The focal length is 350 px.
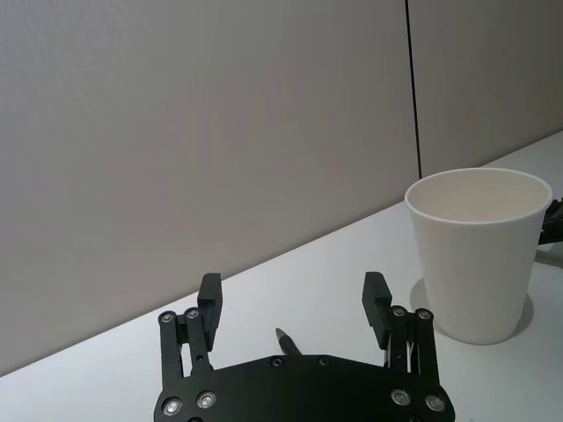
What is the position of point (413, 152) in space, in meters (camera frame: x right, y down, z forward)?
(0.186, -0.084, 0.481)

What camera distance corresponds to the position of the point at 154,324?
376 mm

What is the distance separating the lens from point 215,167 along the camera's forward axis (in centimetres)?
37.9

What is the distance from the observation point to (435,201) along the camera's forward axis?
0.275 metres

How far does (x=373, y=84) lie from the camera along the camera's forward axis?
42.1cm

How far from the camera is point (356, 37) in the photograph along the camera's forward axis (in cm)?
39.3

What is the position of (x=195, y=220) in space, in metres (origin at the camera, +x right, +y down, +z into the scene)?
(-0.096, 0.008, 0.390)

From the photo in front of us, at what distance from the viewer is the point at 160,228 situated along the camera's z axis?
0.377 metres

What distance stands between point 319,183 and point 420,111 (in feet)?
0.563

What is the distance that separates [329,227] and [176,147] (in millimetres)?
223

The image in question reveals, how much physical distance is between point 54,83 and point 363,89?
0.323 meters

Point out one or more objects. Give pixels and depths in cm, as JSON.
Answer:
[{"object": "white paper cup", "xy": [479, 255], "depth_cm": 21.1}, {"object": "black pen", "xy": [286, 339], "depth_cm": 30.3}]

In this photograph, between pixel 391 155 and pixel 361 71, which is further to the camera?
pixel 391 155

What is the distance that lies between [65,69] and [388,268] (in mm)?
359

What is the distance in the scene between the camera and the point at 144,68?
0.321m

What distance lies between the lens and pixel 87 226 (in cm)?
34.6

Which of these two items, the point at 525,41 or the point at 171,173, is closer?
the point at 171,173

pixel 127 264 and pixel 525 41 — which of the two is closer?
pixel 127 264
